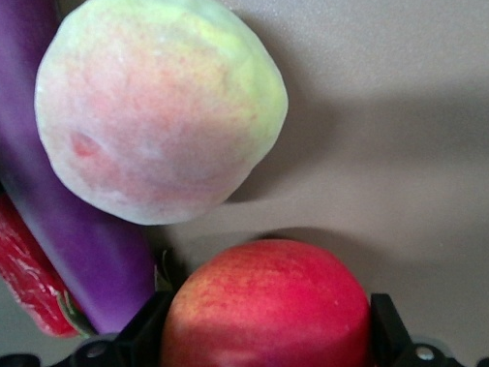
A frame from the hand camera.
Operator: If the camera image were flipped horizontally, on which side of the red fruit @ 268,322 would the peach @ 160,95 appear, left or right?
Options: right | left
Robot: right
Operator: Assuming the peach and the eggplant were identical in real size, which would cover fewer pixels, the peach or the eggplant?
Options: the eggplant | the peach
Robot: the eggplant
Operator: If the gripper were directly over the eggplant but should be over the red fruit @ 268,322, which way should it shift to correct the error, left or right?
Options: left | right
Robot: right
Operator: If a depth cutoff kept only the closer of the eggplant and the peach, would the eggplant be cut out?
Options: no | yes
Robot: yes
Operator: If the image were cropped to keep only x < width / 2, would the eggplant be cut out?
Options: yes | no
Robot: no
